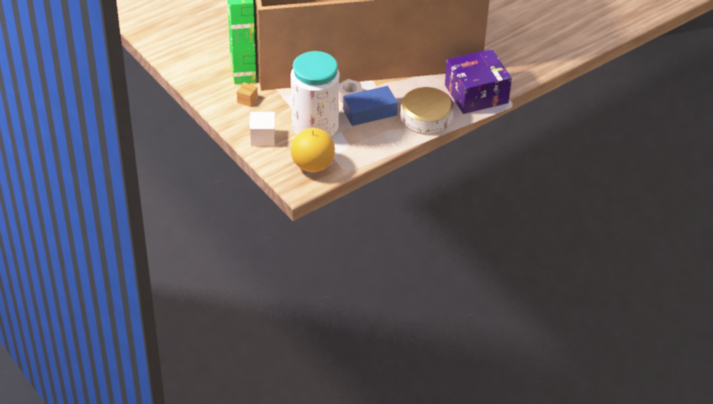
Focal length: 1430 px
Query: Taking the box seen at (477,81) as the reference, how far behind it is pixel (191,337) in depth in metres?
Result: 0.76 metres
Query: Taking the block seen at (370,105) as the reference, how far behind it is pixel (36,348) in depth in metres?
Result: 0.48 metres
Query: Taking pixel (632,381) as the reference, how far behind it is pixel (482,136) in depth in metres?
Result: 0.53 metres
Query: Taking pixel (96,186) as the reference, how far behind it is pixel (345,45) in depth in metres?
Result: 0.32 metres
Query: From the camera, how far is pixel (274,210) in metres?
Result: 3.37 metres
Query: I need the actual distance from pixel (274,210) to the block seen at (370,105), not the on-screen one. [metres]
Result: 1.07 metres
